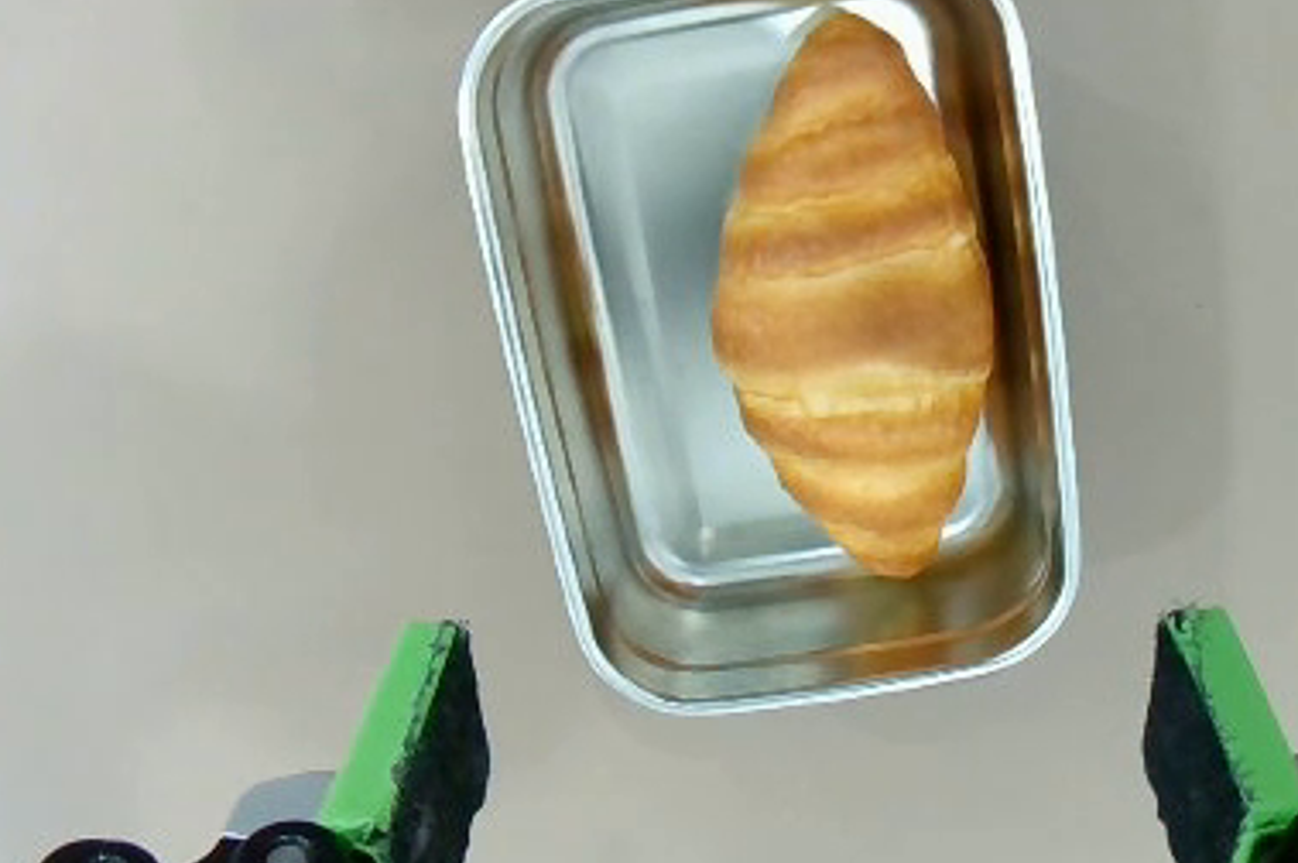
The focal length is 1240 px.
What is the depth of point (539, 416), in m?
0.31
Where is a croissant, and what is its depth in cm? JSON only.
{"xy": [854, 316], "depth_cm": 28.8}
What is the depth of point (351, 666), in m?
0.37
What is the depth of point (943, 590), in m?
0.34
